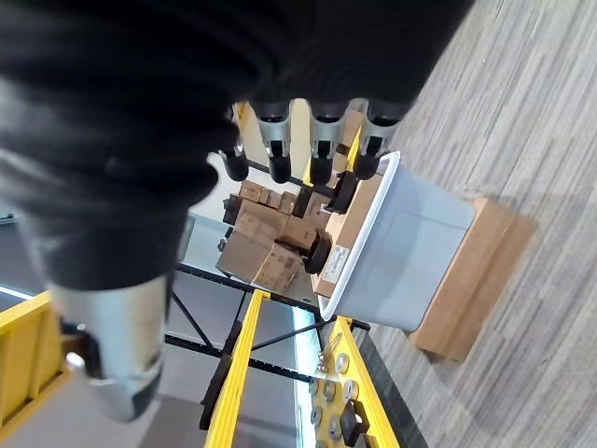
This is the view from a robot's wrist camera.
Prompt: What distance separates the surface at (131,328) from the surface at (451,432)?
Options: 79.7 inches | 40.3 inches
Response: 40.3 inches

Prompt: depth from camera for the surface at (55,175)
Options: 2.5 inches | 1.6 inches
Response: 2.5 inches

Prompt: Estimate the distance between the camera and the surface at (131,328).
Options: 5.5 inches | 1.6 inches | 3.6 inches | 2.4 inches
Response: 3.6 inches

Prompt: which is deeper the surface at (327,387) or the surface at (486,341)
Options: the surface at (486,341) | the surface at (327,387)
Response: the surface at (327,387)

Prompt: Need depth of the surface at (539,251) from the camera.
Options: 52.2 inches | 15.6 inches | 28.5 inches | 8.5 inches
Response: 28.5 inches

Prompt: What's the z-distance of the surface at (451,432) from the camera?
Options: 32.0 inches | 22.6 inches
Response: 32.0 inches

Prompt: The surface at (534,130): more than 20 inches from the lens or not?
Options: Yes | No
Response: Yes

